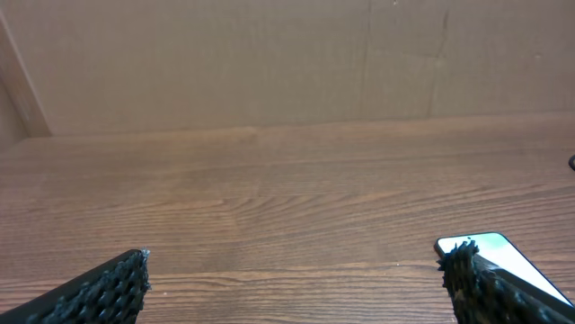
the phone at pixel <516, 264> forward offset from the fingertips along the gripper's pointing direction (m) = 0.14
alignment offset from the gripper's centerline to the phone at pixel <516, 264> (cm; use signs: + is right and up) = [22, -14]
